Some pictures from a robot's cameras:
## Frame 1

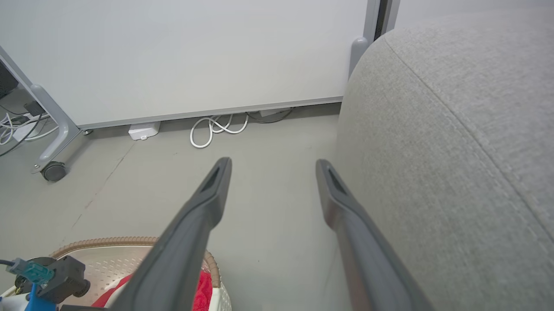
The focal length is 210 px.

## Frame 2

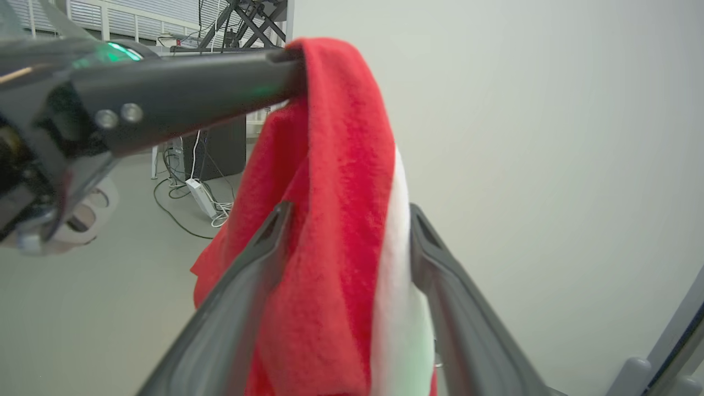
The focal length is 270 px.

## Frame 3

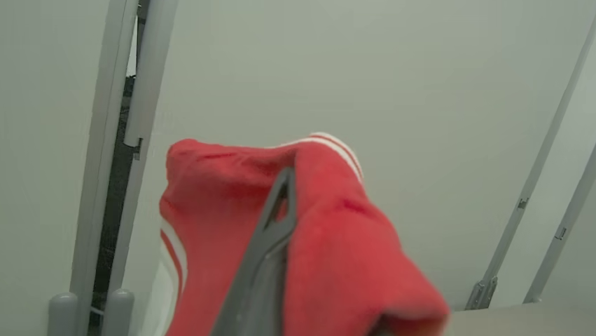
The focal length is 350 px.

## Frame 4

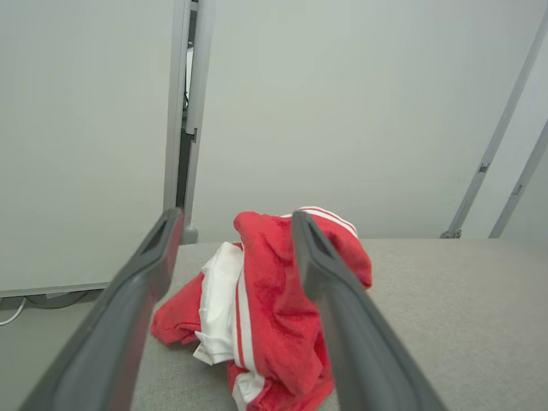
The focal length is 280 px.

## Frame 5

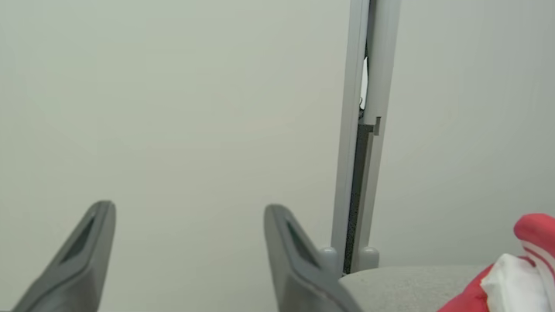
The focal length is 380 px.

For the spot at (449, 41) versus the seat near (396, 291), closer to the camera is the seat near (396, 291).
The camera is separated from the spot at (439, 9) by 707 mm.
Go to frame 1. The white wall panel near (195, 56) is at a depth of 563 mm.
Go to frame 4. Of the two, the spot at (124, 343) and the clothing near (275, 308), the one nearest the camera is the spot at (124, 343).
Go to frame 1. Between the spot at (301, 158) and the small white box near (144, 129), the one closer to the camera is the spot at (301, 158).
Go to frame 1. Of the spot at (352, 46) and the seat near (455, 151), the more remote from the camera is the spot at (352, 46).
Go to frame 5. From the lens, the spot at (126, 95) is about 668 mm away.
